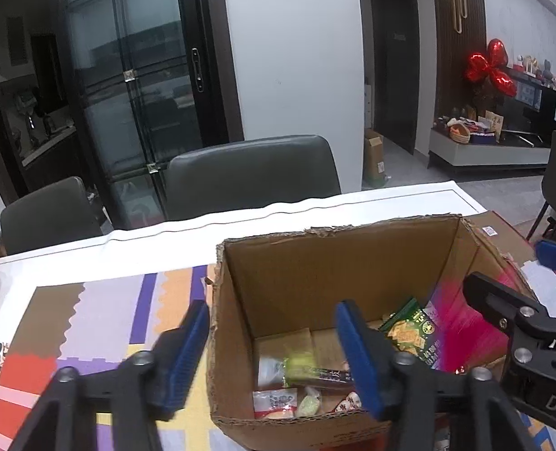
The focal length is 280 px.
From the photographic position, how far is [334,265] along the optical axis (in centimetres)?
24.7

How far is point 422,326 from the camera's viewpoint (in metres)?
0.250

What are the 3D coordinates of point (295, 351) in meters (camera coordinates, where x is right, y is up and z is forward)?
(0.019, -0.138, 0.279)

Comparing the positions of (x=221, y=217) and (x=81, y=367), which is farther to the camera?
(x=221, y=217)

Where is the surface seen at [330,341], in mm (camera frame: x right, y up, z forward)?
(61, -132, 292)

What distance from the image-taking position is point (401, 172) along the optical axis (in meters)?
2.287

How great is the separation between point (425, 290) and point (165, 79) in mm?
1331

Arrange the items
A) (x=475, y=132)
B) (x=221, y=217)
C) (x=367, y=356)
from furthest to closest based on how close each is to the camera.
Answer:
1. (x=475, y=132)
2. (x=221, y=217)
3. (x=367, y=356)

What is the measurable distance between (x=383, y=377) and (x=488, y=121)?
283.0 cm

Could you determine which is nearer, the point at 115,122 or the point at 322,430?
the point at 322,430

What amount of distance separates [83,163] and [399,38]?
348.5cm

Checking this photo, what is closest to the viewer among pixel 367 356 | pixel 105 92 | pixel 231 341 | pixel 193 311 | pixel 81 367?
pixel 367 356

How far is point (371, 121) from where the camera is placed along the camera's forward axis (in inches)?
131.59

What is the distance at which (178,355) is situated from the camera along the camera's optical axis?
0.253 ft

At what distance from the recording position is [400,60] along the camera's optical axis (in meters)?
2.434

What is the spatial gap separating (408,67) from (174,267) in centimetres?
297.2

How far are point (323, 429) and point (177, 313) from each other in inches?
11.17

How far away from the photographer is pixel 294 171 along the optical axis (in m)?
0.588

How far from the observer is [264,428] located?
0.111 meters

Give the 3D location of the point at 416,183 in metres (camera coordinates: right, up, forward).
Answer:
(1.169, 0.358, 2.108)

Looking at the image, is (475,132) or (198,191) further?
(475,132)

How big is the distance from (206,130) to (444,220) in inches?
48.97

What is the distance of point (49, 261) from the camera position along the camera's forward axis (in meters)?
0.476
